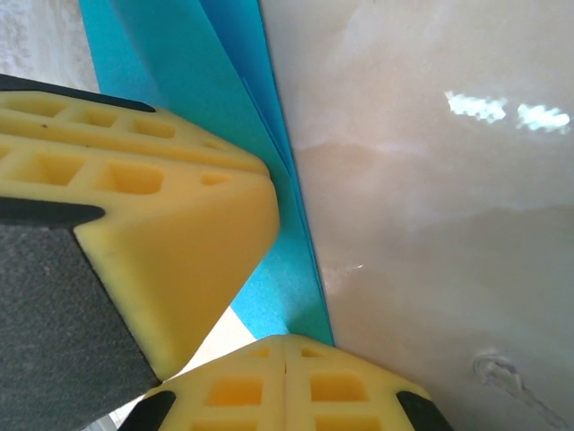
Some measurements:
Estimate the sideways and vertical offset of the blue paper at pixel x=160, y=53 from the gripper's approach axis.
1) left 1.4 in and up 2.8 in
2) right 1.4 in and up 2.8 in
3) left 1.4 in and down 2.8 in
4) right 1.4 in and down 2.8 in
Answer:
1) left 1.4 in and up 2.8 in
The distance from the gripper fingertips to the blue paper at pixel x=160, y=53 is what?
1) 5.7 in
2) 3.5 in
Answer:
2) 3.5 in
